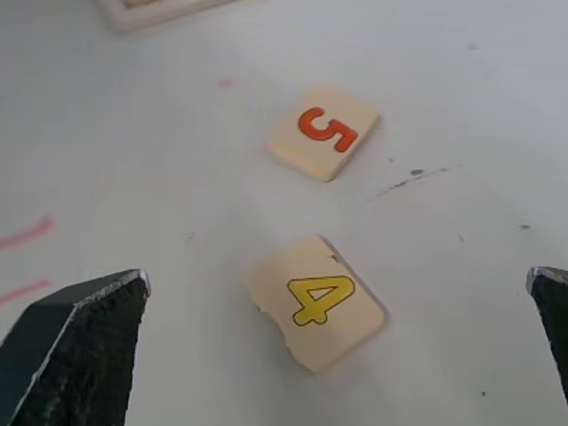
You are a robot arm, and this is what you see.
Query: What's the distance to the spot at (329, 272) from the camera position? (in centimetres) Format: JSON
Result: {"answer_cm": 16.8}
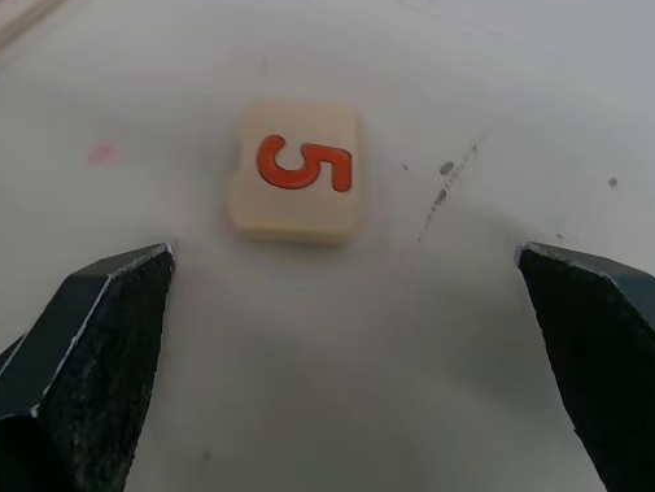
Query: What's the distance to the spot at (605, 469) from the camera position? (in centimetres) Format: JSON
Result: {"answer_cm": 7.7}
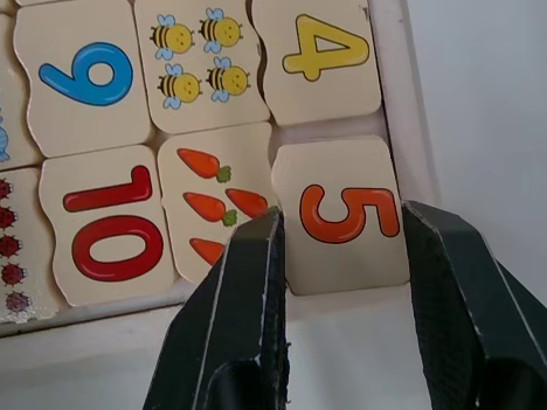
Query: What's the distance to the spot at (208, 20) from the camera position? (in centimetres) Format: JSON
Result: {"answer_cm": 10.9}
